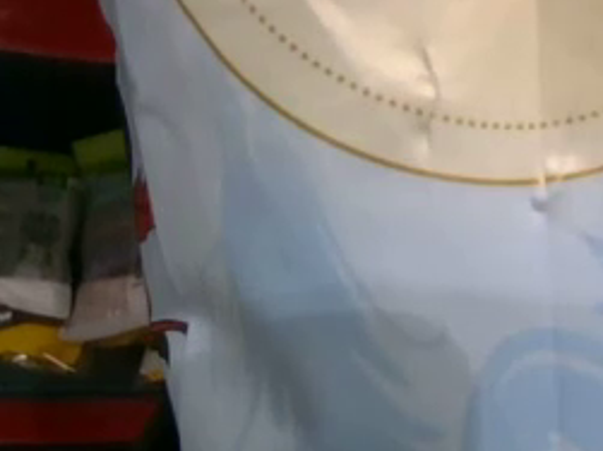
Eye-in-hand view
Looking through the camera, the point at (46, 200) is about 0.780 m away.
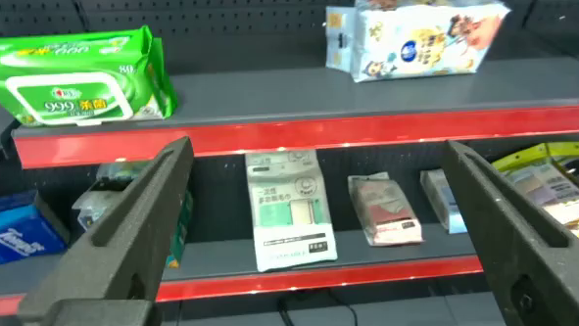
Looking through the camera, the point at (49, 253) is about 0.872 m away.
